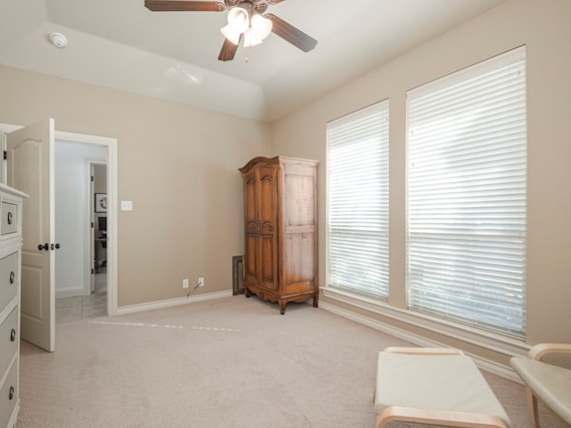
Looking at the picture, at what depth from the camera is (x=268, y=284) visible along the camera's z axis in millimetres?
3617

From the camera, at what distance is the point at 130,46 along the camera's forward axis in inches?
119

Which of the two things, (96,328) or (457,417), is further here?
(96,328)

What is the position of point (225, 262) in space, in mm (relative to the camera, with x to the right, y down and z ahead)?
(-876, 707, 4174)

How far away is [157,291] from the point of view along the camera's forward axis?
11.9ft

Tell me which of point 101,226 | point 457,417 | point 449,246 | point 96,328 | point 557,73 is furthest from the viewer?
point 101,226

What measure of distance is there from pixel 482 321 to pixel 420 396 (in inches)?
50.1

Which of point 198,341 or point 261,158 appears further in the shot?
point 261,158

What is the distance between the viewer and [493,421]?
1193mm

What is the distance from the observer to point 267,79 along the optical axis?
3844 millimetres

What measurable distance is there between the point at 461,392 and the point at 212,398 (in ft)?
4.59

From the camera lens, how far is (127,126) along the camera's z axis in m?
3.44

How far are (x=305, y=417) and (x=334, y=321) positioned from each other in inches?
63.7

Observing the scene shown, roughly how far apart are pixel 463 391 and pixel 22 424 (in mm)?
2311

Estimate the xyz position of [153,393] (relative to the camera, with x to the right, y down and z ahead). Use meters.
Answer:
(-0.87, 1.18, 1.86)

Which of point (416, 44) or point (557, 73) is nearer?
point (557, 73)

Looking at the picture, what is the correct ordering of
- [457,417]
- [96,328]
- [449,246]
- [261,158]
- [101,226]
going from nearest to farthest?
[457,417] → [449,246] → [96,328] → [261,158] → [101,226]

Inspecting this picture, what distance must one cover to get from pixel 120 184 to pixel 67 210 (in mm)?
1523

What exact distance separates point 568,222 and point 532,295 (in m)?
0.53

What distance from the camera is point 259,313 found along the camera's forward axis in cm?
344

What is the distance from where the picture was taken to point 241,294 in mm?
4247

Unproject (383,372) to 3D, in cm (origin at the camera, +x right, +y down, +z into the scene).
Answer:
(53, 86, 161)

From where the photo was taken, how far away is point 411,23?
250 centimetres
